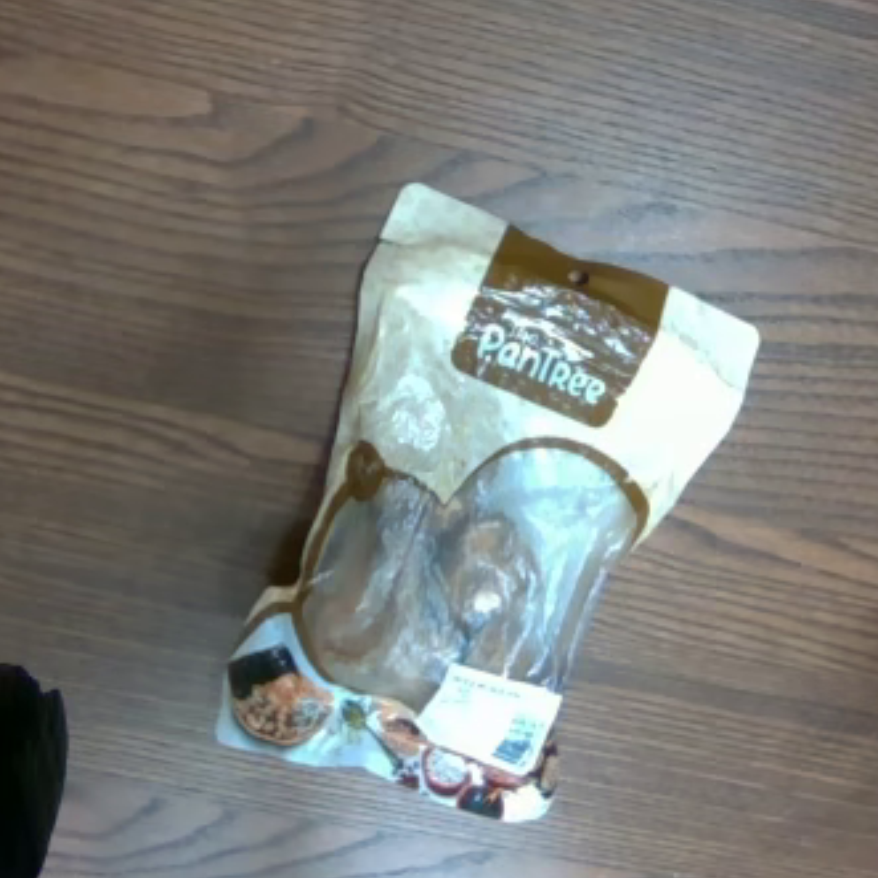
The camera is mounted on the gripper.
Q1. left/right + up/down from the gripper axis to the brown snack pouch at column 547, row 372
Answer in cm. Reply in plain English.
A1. The gripper should go 3.2cm right and 6.0cm down.

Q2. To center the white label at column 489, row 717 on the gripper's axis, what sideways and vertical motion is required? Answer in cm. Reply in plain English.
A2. Shift 1.0cm right and 17.5cm down.

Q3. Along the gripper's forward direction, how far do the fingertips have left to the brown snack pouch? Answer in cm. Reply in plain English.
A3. Roughly 23.5cm.

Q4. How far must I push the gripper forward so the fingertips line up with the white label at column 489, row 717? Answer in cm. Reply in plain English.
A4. 17.2cm ahead.

